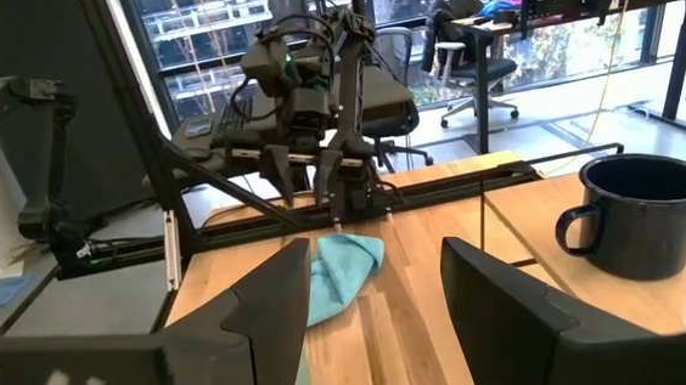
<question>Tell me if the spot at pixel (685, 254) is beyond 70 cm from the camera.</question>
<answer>no</answer>
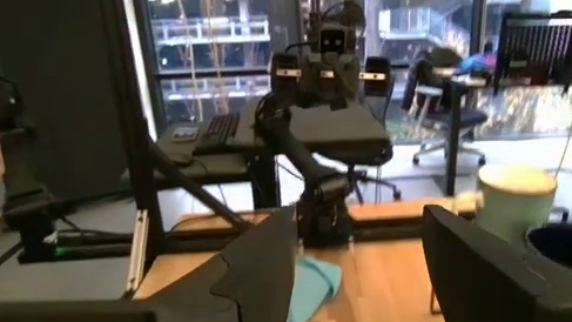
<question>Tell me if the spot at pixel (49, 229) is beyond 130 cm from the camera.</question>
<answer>no</answer>
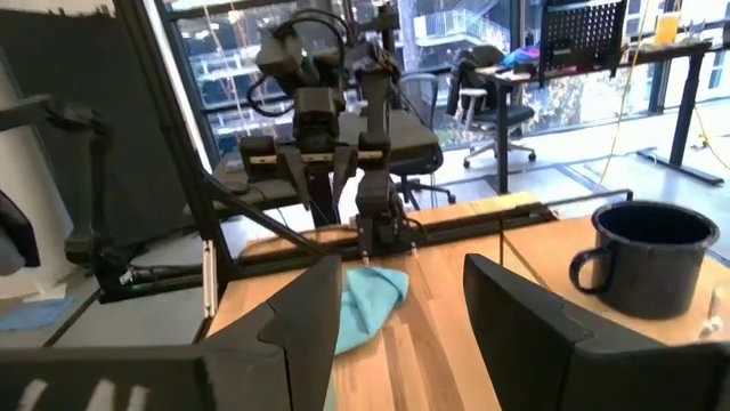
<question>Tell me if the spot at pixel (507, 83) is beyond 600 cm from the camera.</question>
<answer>no</answer>
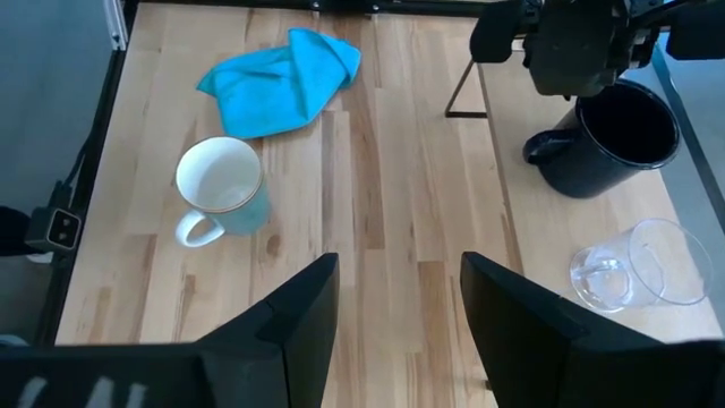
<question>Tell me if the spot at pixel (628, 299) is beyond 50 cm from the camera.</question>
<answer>no</answer>
